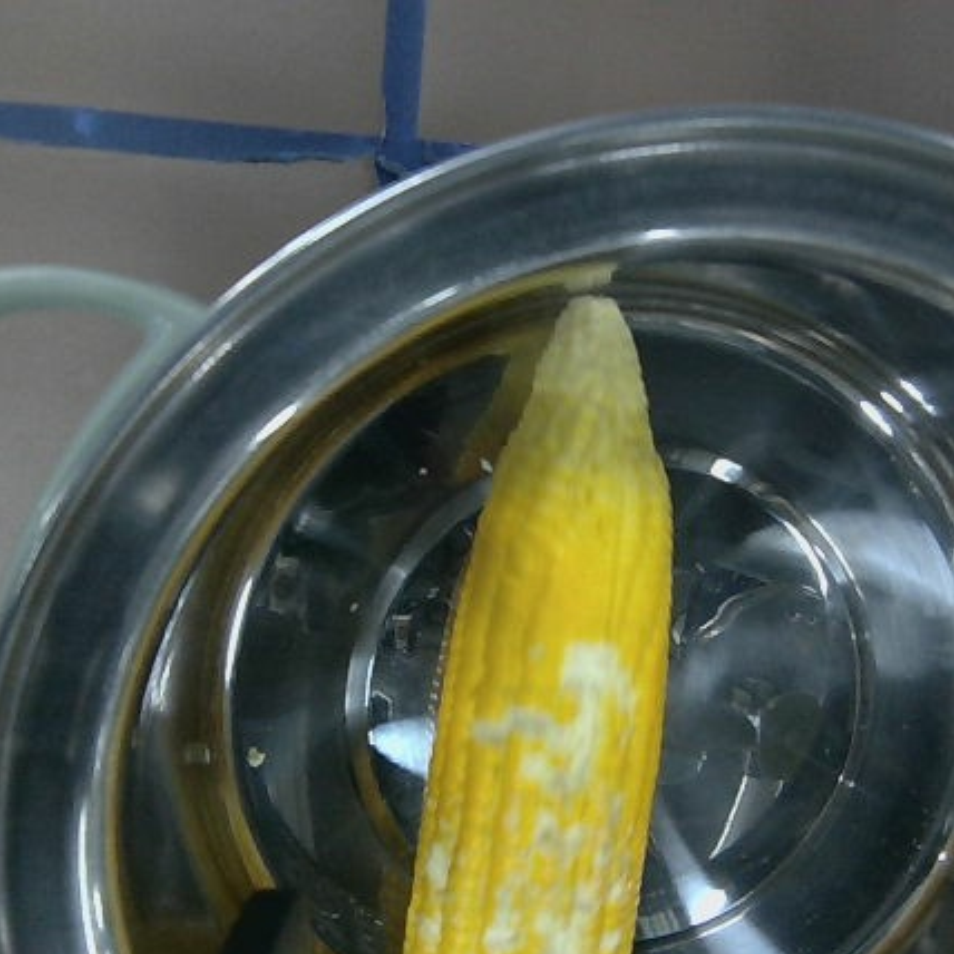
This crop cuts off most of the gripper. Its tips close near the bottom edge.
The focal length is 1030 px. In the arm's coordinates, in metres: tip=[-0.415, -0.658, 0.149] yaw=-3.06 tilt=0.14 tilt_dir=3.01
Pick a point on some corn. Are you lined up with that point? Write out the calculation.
Corn: pixel (520, 919)
Where the gripper would land: (561, 785)
Error right in the image ≈ -0.008 m
Error up in the image ≈ -0.029 m
Image right, in the arm's axes = (cos(yaw), sin(yaw)) = (cos(-3.06), sin(-3.06)) = (-0.997, -0.082)
Image up, in the arm's axes = (-sin(yaw), cos(yaw)) = (0.082, -0.997)
Move = error right * image right + error up * image up = -0.008 * (-0.997, -0.082) + (-0.029) * (0.082, -0.997) = (0.006, 0.030) m
Goal = tip + move = (-0.415, -0.658) + (0.006, 0.030) = (-0.409, -0.628) m
Length of the move = sqrt(0.006^2 + 0.030^2) = 0.031 m
Lined up (within 0.02 m)? 0.031 >= 0.02, so no
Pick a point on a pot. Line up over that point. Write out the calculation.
Pot: pixel (868, 701)
Where the gripper would land: (561, 785)
Error right in the image ≈ 0.093 m
Error up in the image ≈ -0.003 m
Image right, in the arm's axes = (cos(yaw), sin(yaw)) = (cos(-3.06), sin(-3.06)) = (-0.997, -0.082)
Image up, in the arm's axes = (-sin(yaw), cos(yaw)) = (0.082, -0.997)
Move = error right * image right + error up * image up = 0.093 * (-0.997, -0.082) + (-0.003) * (0.082, -0.997) = (-0.093, -0.005) m
Goal = tip + move = (-0.415, -0.658) + (-0.093, -0.005) = (-0.508, -0.663) m
Length of the move = sqrt((-0.093)^2 + (-0.005)^2) = 0.093 m
Lined up before moving (within 0.02 m)? 0.093 >= 0.02, so no
